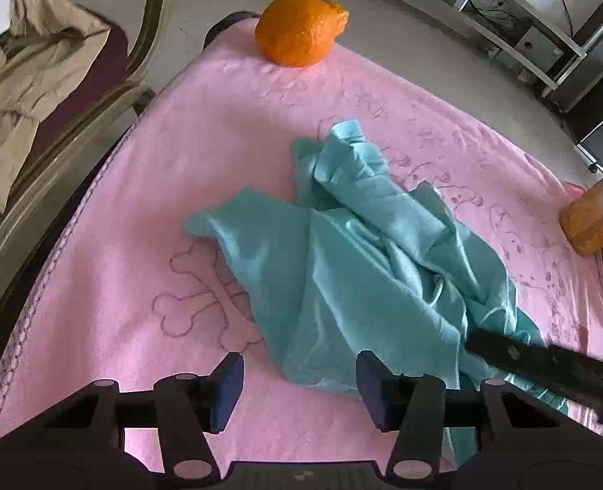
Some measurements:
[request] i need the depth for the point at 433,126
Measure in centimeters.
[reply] 45.8 cm.
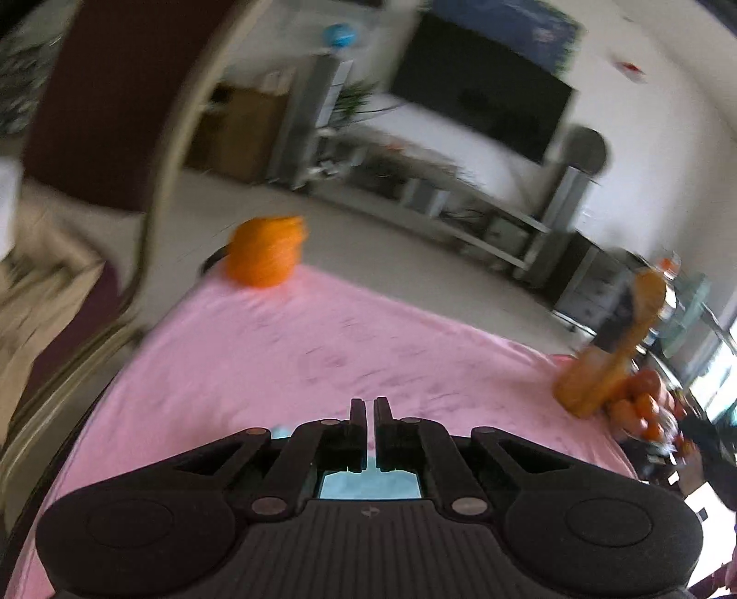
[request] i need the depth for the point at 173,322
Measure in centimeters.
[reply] 31.9 cm.
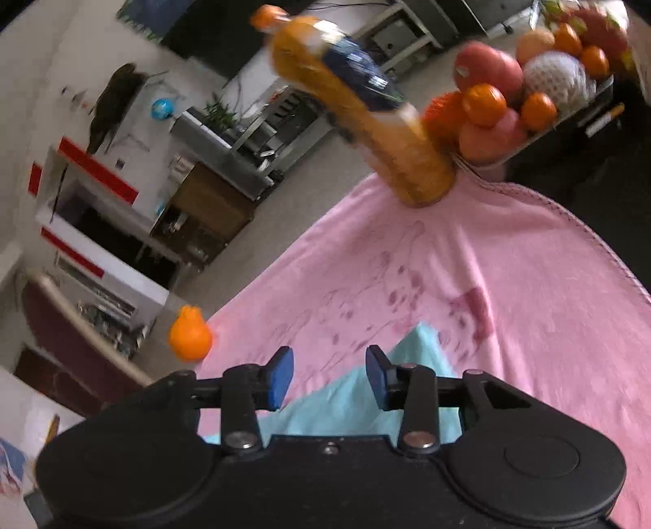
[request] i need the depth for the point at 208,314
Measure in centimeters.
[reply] 189.1 cm.
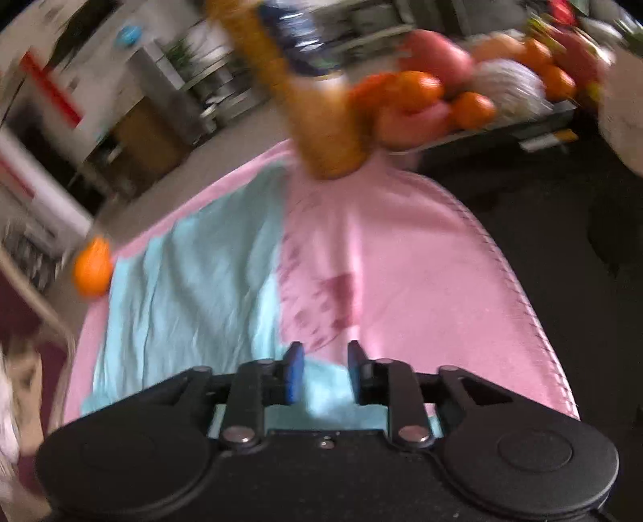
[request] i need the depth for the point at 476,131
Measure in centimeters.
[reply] 23.6 cm.
